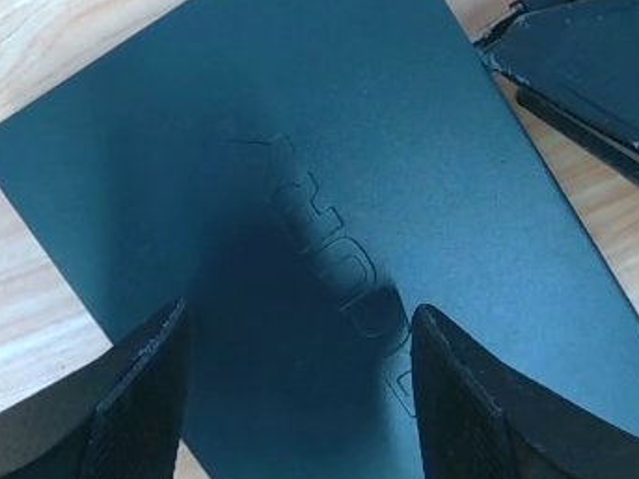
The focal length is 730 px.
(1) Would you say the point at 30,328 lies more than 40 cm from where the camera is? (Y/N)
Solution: N
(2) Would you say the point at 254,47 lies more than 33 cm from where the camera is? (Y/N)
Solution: N
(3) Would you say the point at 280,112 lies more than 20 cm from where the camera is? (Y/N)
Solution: N
